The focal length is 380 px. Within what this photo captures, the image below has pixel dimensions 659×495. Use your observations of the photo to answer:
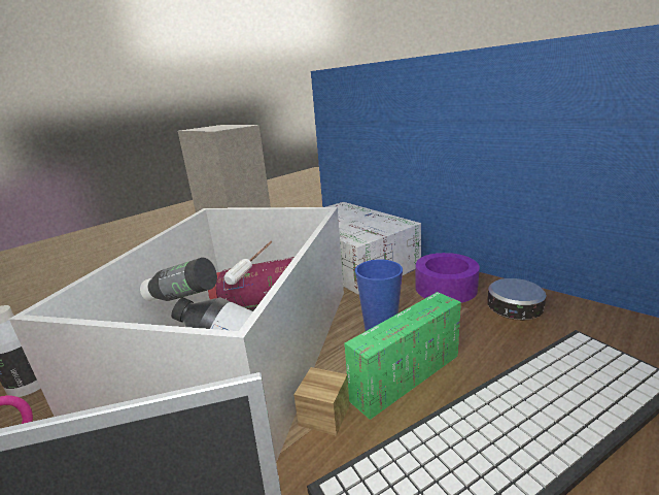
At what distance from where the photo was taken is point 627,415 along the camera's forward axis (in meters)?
0.41

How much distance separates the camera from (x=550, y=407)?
0.42m

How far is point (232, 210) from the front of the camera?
0.71 m

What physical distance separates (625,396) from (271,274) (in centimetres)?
46.9

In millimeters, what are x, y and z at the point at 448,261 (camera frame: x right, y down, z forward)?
(228, 27, 735)

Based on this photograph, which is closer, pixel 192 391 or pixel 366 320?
pixel 192 391

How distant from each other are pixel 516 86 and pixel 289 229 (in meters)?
0.45

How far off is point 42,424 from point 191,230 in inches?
19.63

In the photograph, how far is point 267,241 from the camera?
716mm

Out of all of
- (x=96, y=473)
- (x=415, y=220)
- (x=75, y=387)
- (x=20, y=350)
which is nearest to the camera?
(x=96, y=473)

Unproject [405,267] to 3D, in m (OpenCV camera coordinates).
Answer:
(0.153, 0.041, 0.775)

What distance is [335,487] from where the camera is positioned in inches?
14.12

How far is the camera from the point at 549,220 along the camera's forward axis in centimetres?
65.7

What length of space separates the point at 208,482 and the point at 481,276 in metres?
0.65

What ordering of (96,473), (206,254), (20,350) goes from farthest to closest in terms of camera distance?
(206,254) > (20,350) > (96,473)

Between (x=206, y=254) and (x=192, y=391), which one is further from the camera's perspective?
(x=206, y=254)

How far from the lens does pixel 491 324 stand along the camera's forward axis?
0.60m

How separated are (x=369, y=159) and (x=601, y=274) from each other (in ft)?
1.64

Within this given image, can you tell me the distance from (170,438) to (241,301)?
401 millimetres

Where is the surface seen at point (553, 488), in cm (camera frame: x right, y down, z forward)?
(20.1, 21.6, 34.5)

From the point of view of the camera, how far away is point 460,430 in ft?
1.33

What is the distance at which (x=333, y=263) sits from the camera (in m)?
0.64

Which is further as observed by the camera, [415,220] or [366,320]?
[415,220]
